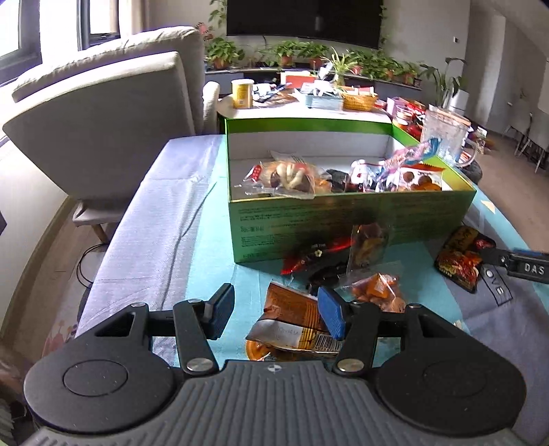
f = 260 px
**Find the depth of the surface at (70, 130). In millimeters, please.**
471 millimeters

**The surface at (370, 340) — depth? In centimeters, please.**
7.3 centimeters

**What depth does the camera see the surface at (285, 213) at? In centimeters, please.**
20.3 centimeters

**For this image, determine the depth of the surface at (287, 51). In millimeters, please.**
1986 millimeters

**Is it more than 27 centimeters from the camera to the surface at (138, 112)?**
yes

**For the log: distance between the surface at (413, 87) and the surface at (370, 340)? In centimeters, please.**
315.0 centimeters

